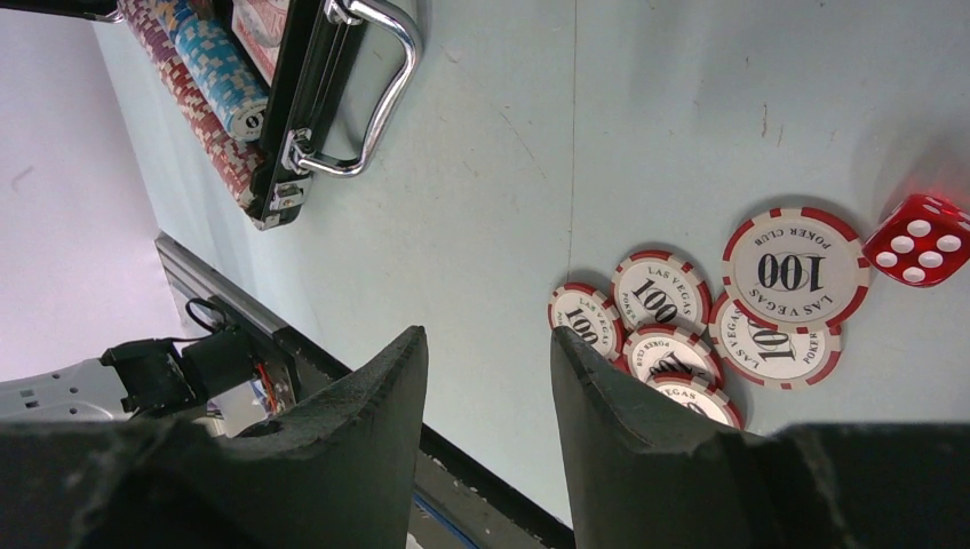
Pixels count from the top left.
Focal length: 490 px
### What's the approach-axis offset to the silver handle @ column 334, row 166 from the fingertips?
It's 6 inches.

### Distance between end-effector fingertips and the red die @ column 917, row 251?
The gap is 4 inches.

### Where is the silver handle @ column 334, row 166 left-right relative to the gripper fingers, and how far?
3 inches to the left to line up with the silver handle @ column 334, row 166.

